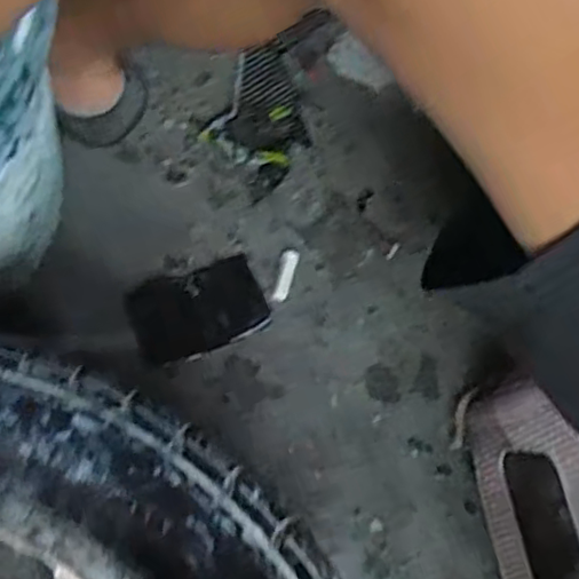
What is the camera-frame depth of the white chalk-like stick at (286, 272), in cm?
63.5
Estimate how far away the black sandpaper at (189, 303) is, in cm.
62.3
